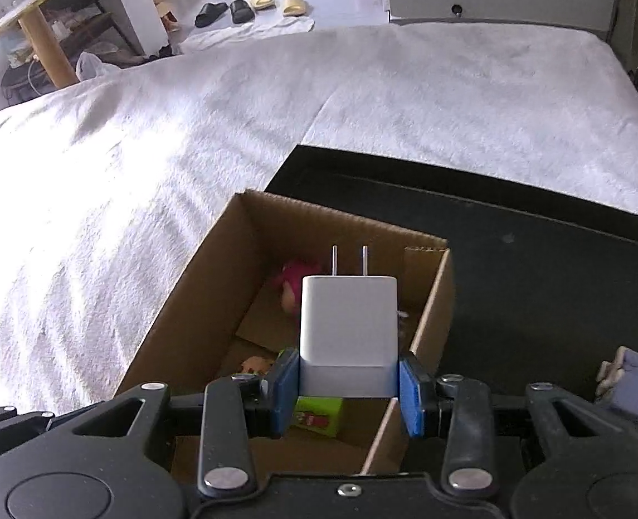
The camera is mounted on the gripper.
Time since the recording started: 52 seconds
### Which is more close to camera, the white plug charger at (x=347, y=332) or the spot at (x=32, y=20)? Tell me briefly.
The white plug charger, I think.

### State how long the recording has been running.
52 seconds

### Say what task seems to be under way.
Moving a held item into or out of a box.

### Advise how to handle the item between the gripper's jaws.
Grip its sides and avoid bending the prongs.

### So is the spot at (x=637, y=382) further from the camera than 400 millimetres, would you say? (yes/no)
No

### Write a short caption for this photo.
Gripper holding a white charger above a cardboard box

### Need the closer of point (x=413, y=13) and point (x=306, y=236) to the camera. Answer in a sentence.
Point (x=306, y=236) sits closer.

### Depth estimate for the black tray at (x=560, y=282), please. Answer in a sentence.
The camera is 278 millimetres from the black tray at (x=560, y=282).

